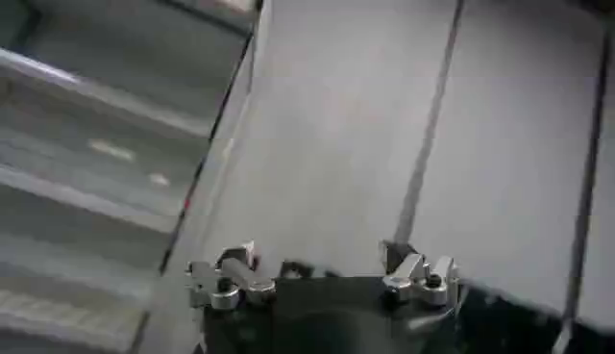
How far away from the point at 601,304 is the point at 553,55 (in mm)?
1460

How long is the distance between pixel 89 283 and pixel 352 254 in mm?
1182

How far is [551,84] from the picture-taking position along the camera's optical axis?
74.78 inches

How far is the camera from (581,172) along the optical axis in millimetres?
1929

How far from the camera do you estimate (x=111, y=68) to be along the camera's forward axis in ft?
4.60

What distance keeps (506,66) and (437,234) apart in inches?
42.08

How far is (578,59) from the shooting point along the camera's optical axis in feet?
6.37

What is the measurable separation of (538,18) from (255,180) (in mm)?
1945

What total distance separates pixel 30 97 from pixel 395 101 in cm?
172.6

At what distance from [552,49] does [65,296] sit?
2.70 m

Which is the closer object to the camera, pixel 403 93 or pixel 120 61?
pixel 120 61

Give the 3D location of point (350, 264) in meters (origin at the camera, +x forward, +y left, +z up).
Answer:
(1.733, -0.212, -0.440)

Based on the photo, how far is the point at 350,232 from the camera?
1726 mm

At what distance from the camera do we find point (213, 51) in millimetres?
1470

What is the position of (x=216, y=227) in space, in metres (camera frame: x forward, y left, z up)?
(1.581, 0.470, -0.220)

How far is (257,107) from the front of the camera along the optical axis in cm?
164.6

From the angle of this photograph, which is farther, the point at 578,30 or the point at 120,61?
the point at 578,30

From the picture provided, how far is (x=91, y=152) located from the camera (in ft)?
4.52

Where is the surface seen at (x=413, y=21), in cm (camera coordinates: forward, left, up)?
(178.0, -57.7, 90.7)

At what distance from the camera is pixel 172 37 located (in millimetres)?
1439

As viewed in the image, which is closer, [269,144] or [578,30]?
[269,144]
